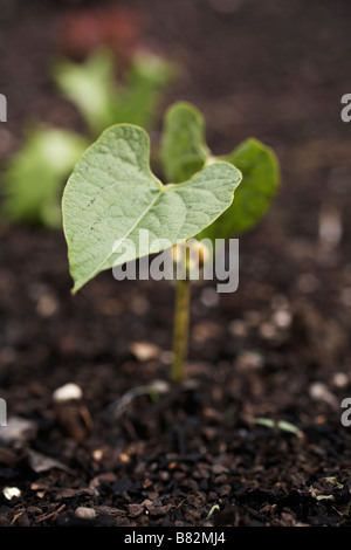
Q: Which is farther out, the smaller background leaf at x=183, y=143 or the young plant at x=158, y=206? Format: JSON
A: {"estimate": "smaller background leaf"}
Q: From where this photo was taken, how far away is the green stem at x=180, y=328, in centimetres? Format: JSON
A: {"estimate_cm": 33.3}
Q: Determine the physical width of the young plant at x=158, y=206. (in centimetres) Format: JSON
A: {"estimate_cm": 8.0}
